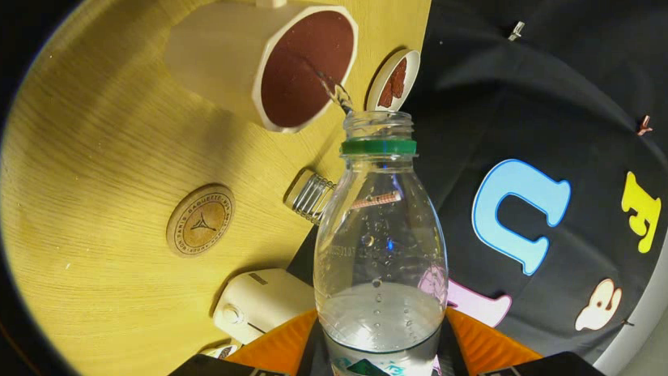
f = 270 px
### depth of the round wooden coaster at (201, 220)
The camera is 24.9 centimeters from the round wooden coaster at (201, 220).

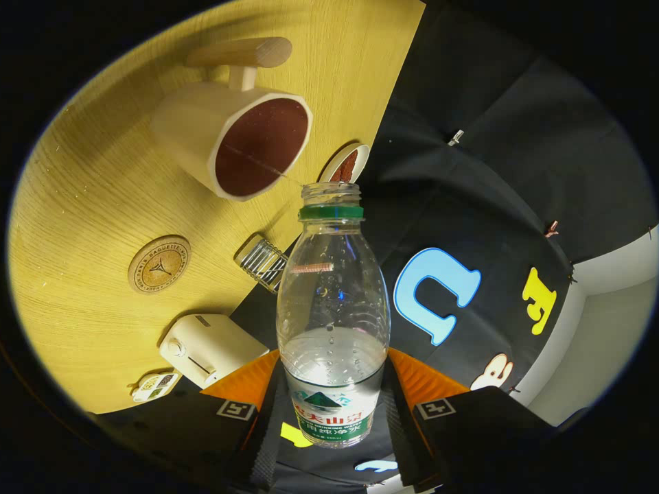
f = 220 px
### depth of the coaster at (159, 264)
The camera is 21.8 centimeters from the coaster at (159, 264).

